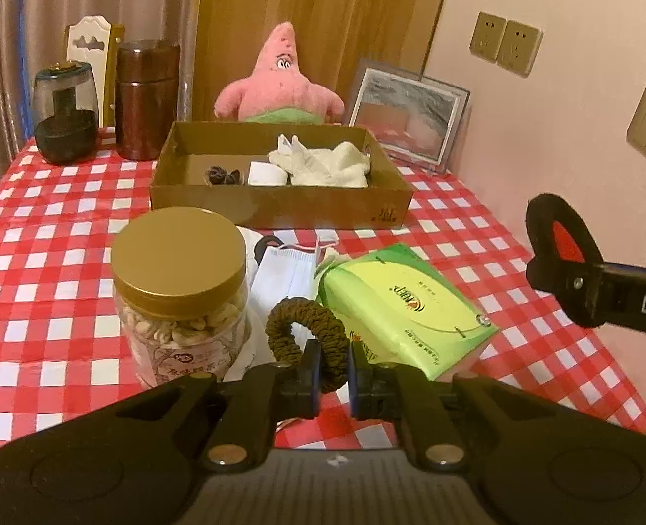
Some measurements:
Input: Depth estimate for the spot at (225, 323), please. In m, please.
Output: 0.236 metres
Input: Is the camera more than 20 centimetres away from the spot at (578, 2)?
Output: yes
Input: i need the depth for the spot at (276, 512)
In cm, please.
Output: 4.7 centimetres
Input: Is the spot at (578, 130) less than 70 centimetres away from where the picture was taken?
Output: yes
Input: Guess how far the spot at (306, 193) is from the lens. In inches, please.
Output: 17.4 inches
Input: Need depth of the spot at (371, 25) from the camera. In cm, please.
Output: 64.9 centimetres
